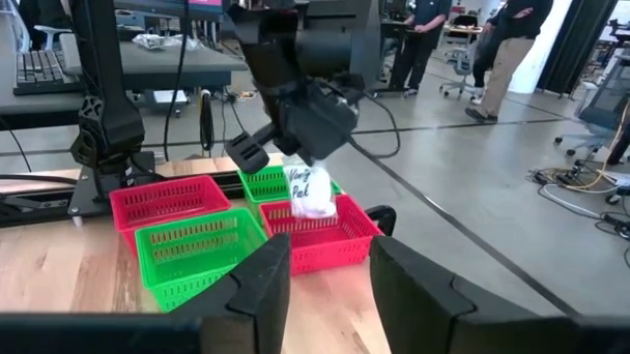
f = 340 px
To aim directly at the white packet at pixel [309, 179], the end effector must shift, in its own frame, down.
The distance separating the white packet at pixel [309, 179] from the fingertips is 358 millimeters.
